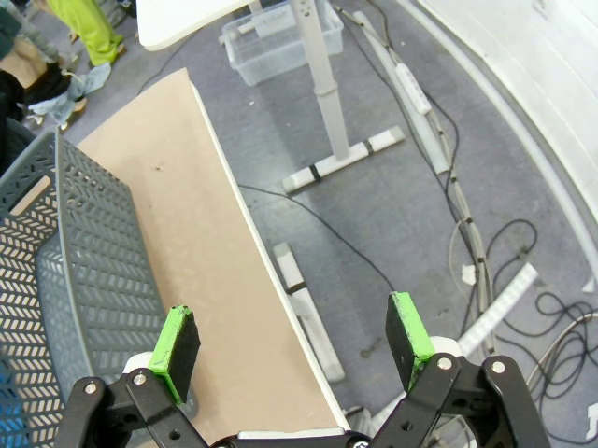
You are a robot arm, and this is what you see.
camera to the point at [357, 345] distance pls 109.1 cm, roughly.
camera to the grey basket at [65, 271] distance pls 20.1 cm, roughly.
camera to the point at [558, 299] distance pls 94.4 cm, roughly.
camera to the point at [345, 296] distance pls 114.4 cm, roughly.
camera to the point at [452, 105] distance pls 122.7 cm, roughly.
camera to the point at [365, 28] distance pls 141.4 cm, roughly.
